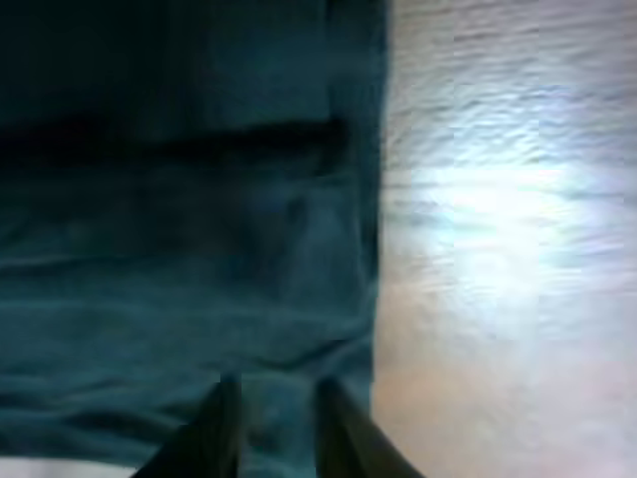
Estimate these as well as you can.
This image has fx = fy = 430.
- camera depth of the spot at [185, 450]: 6 cm
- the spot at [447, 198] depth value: 12 cm
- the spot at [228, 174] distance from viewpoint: 11 cm
